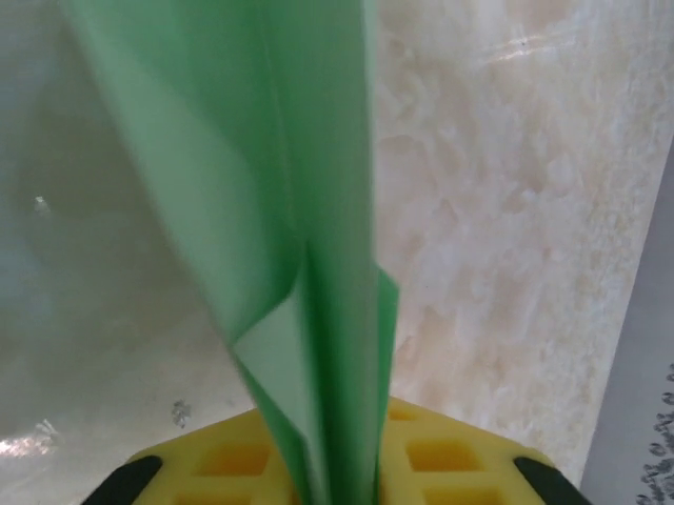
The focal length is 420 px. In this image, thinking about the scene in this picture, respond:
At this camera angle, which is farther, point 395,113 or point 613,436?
point 613,436

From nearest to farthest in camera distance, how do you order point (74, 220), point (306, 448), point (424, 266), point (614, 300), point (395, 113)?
point (306, 448) < point (74, 220) < point (395, 113) < point (424, 266) < point (614, 300)

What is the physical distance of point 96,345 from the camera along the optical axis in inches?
3.88

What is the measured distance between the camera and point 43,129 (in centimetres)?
8.4

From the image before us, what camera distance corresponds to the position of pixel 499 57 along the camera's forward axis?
193mm

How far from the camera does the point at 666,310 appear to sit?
1.691 feet

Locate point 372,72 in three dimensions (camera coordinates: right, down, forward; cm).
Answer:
(1.2, -6.2, 13.8)

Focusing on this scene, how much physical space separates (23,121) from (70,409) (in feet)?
0.21

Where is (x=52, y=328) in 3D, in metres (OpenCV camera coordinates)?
(-0.064, 0.016, 0.092)

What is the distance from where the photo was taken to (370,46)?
131 millimetres

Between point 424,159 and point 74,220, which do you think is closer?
point 74,220

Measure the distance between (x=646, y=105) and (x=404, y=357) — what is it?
35.9 cm

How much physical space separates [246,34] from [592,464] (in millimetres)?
614

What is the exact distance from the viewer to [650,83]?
0.37m

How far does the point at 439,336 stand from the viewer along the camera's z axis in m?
0.20

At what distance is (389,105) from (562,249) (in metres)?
0.21

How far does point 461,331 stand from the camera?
0.707 feet

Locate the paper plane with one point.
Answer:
[263,158]
